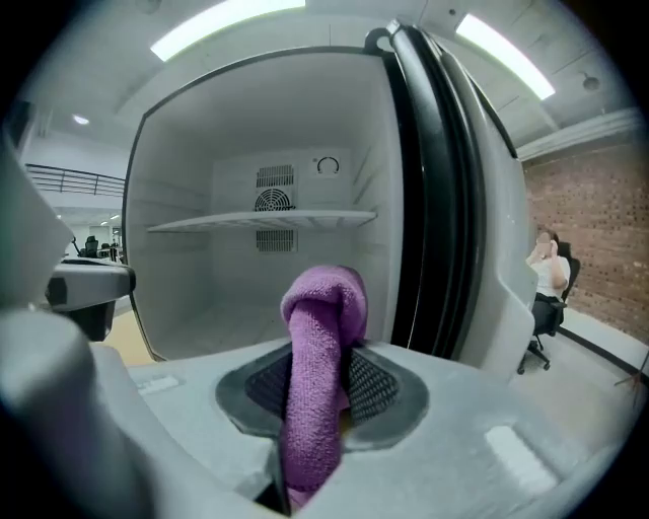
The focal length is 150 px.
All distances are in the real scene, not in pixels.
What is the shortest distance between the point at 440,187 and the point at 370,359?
0.376 feet

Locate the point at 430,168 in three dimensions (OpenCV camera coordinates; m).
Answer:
(0.074, -0.065, 0.087)

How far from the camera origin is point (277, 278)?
0.34m

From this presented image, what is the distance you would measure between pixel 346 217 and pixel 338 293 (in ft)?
0.33

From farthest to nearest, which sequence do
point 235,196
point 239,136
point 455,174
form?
point 235,196
point 239,136
point 455,174

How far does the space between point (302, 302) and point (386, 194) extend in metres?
0.12

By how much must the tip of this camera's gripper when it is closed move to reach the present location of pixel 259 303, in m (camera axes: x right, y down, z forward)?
(-0.157, 0.054, 0.242)

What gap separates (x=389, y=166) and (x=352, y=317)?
125 mm

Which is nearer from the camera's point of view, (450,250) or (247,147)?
(450,250)

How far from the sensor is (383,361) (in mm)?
67

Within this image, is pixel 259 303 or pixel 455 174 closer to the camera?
pixel 455 174

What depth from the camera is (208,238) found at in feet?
1.06

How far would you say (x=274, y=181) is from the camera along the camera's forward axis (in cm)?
31.3

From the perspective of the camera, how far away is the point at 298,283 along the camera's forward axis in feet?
0.30

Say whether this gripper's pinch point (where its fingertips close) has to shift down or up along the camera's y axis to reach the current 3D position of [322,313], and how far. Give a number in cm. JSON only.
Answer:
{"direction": "up", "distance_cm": 2.4}

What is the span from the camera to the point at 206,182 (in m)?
0.29

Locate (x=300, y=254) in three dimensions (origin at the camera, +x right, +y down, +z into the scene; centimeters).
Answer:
(-5.7, -1.1, 33.4)

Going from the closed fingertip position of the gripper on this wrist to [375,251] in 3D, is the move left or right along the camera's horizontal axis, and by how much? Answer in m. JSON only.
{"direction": "right", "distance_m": 0.062}

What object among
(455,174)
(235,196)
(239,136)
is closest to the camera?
(455,174)

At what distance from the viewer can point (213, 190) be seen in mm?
315

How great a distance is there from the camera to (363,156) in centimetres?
19.2

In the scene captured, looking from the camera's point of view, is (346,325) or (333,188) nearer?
(346,325)

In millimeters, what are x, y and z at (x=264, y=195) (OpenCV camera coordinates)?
(-140, -146, 316)

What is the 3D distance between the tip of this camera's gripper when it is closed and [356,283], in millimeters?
48

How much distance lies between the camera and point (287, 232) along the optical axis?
32.9 cm

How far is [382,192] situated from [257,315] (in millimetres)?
334

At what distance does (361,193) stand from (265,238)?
229 mm
